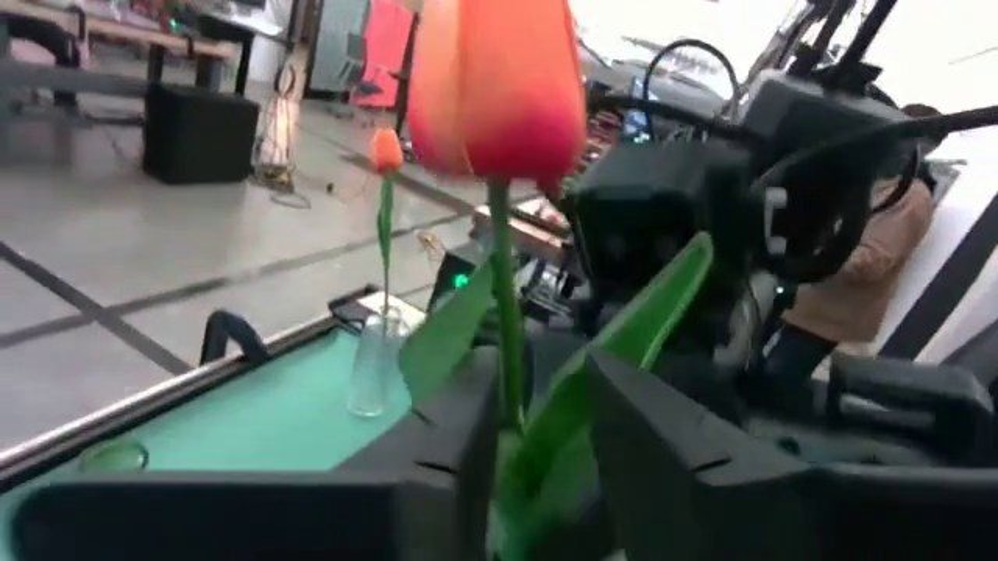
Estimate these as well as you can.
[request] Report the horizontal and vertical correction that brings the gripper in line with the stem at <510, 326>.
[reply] Left 0.8 cm, then up 1.1 cm
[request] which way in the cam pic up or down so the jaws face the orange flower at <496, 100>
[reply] Up
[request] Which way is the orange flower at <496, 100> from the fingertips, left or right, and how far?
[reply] Left 1.1 cm
